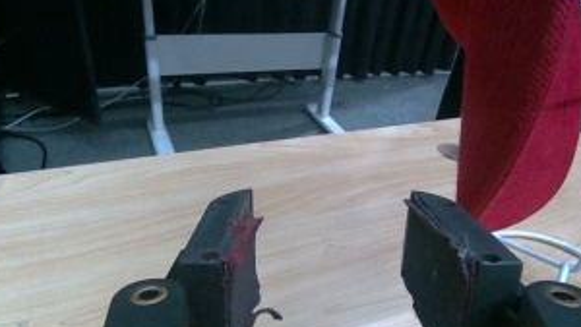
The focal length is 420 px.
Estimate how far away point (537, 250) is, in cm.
37.5
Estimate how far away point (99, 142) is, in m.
1.611
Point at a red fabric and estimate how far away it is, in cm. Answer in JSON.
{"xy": [514, 22], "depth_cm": 10.5}
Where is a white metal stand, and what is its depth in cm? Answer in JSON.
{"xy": [200, 53], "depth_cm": 156.5}
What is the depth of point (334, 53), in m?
1.711
